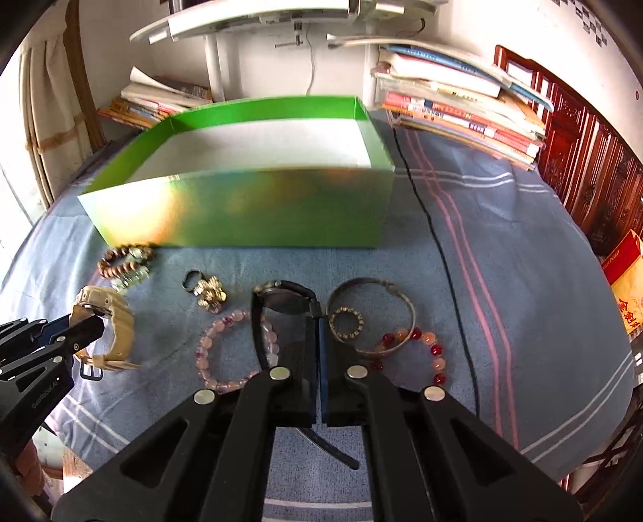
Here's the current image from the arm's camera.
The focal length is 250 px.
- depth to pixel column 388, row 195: 0.154m.
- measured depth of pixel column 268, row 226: 0.177m.
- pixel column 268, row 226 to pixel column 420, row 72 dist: 0.307m.
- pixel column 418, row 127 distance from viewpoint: 0.331m.
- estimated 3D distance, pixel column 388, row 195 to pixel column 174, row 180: 0.144m.
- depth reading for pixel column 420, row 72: 0.249m.
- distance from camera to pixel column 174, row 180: 0.141m.
